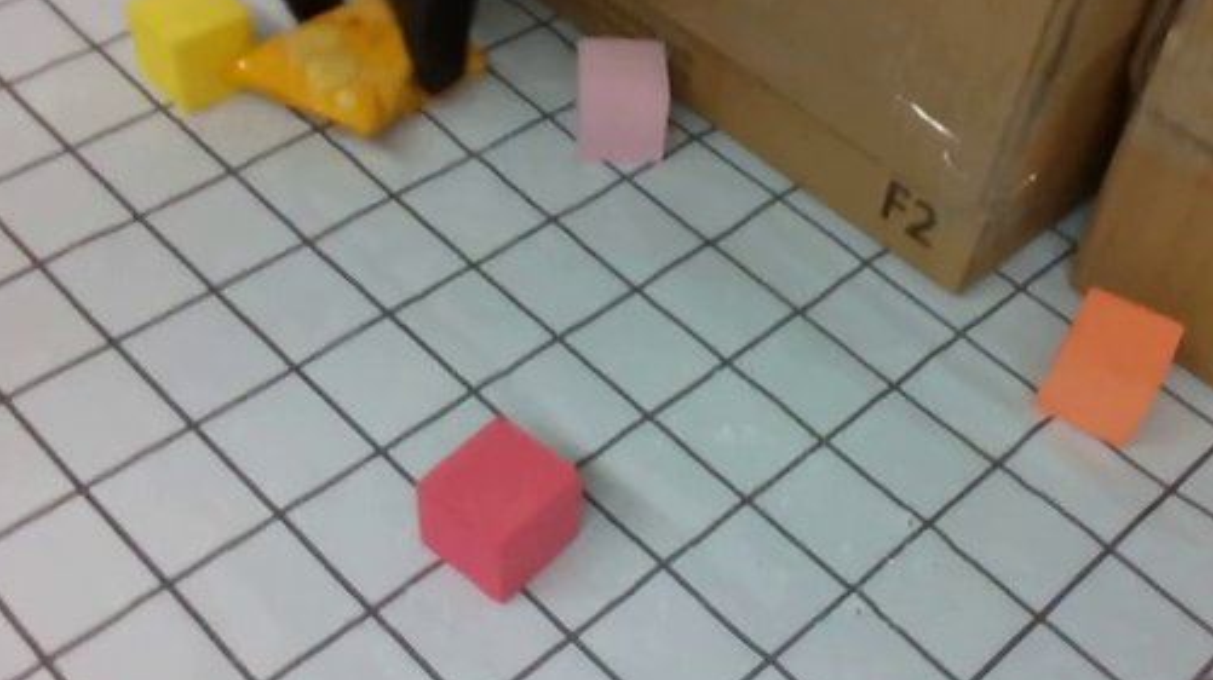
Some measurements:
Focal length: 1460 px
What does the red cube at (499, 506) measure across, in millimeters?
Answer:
Roughly 49mm.
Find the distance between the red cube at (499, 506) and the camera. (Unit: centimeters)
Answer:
Close to 44.2cm.
